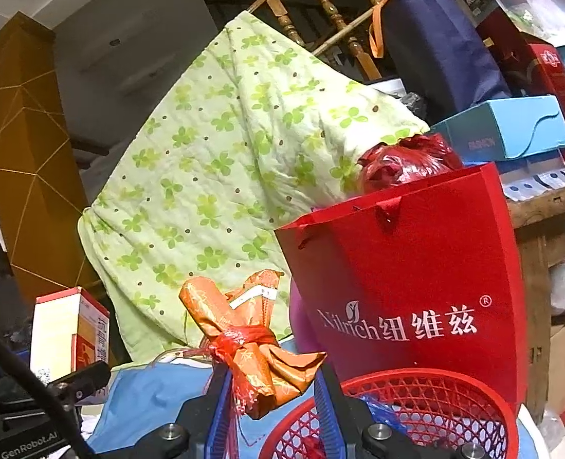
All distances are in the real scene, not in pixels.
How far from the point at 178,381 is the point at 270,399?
89.1 centimetres

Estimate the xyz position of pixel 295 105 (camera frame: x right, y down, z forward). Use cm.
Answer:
(4.2, -39.0, 93.3)

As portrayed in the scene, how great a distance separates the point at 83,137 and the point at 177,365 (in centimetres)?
362.7

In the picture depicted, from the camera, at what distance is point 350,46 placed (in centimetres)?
133.5

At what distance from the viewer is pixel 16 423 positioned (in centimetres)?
8.5

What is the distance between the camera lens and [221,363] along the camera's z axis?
12.0 centimetres

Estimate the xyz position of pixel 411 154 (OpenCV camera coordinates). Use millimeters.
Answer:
(226, -140, 518)

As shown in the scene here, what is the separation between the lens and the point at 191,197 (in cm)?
128.1

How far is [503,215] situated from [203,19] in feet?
11.089

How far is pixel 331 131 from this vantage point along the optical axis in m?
0.779

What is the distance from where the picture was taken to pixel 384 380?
0.325 meters

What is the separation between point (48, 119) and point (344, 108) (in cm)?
152.3

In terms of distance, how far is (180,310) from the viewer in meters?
1.148

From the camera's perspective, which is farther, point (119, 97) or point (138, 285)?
point (119, 97)

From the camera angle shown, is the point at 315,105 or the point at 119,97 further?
the point at 119,97

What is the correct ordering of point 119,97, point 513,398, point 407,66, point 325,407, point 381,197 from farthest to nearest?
point 119,97
point 407,66
point 381,197
point 513,398
point 325,407

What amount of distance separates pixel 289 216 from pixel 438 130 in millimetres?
559

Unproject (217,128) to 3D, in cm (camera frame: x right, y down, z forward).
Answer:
(-26.8, -43.7, 128.3)

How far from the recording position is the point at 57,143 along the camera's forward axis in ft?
4.367

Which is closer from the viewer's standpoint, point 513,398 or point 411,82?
point 513,398

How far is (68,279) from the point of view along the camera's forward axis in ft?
3.686

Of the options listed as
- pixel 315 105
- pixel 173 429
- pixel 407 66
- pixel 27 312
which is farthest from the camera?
pixel 27 312

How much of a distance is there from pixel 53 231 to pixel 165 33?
8.091 feet
